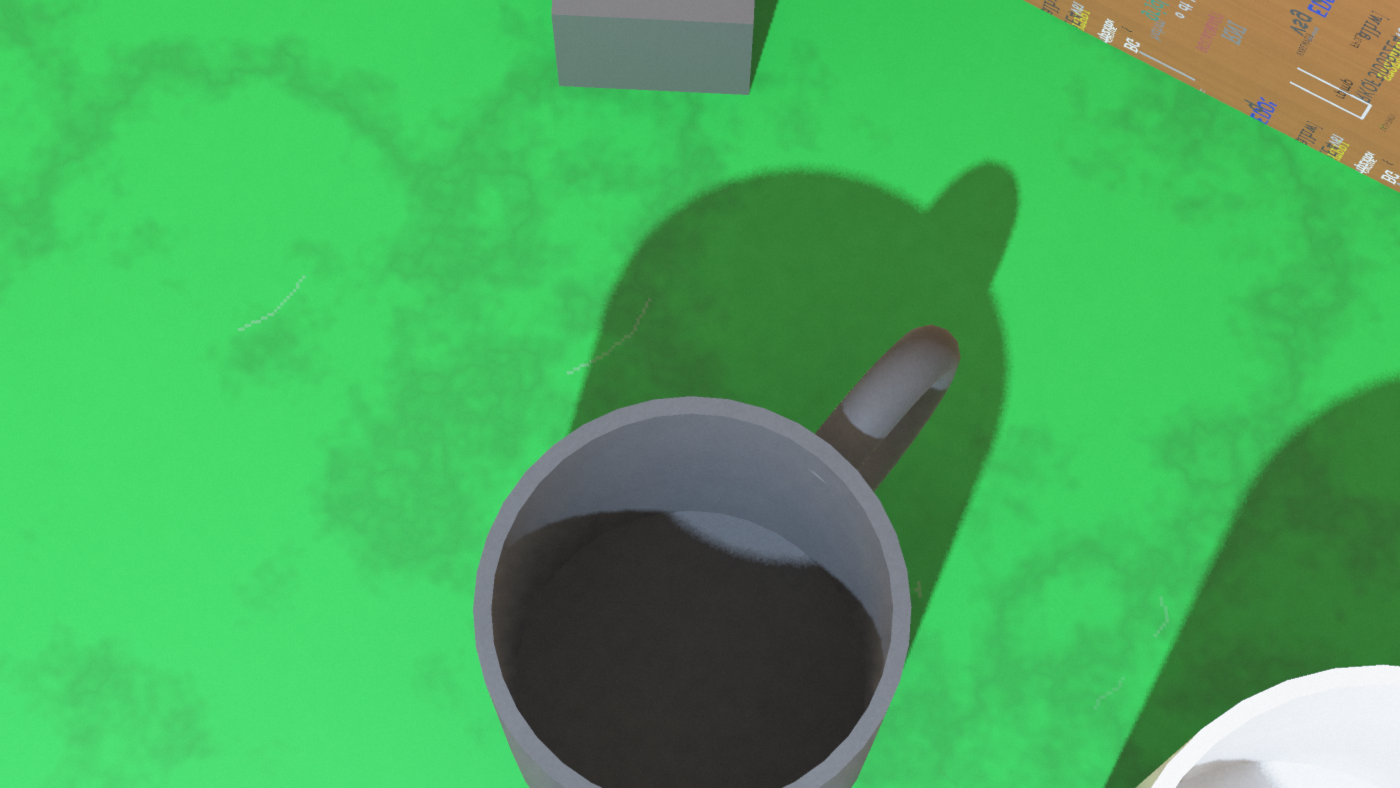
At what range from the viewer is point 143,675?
57.1 cm

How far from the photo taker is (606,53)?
0.583m

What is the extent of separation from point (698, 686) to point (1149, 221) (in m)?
0.129

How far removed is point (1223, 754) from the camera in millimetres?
538

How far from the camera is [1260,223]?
59.6 cm

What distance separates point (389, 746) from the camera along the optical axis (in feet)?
1.864

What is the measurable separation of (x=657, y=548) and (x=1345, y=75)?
0.157 metres

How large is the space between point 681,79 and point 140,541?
138mm

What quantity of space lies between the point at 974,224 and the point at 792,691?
10.1 cm

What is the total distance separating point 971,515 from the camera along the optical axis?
1.904 feet

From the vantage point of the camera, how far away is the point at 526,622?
22.43 inches

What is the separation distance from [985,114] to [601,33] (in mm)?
82

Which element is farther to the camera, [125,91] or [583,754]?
[125,91]

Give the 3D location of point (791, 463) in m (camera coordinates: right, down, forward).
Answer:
(0.016, 0.012, 0.518)

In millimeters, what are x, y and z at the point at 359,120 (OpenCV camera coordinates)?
(-68, -54, 600)

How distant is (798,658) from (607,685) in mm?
36

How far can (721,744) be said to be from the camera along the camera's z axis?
0.565m

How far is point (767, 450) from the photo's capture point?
51.7cm

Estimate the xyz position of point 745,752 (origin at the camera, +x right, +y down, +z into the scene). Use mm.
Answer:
(9, 67, 564)
